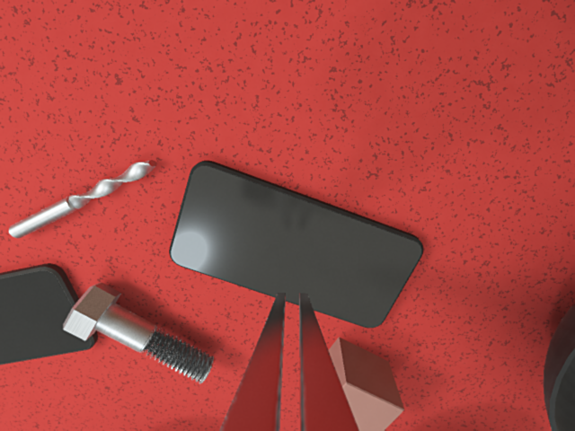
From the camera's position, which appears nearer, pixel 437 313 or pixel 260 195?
pixel 260 195

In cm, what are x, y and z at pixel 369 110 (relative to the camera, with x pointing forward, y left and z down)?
(18.8, -4.6, -5.9)

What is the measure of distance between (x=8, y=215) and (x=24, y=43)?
10.7 centimetres

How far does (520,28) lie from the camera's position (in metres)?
0.17

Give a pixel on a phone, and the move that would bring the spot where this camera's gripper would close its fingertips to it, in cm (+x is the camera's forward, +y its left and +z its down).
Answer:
(291,245), offset (4.3, 0.0, -2.2)

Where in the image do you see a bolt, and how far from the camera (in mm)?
(134,332), 220 mm

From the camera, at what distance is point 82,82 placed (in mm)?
188

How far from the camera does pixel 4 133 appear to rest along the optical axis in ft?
0.65

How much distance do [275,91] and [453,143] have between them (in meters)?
0.11

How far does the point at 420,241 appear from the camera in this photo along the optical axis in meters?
0.21

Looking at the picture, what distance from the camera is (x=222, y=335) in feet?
0.81

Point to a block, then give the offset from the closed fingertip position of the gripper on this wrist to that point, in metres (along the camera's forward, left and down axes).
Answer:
(367, 385), offset (0.045, -0.048, 0.067)

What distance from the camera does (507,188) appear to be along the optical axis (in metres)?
0.20

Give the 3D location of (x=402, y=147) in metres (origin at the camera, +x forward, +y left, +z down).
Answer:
(0.195, -0.066, -0.039)

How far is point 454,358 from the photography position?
0.814 ft

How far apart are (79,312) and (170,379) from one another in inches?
3.82

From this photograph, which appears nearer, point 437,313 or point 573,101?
point 573,101

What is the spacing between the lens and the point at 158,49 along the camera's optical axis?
181 mm

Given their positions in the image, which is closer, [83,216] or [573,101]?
[573,101]

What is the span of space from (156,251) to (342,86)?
15.6cm
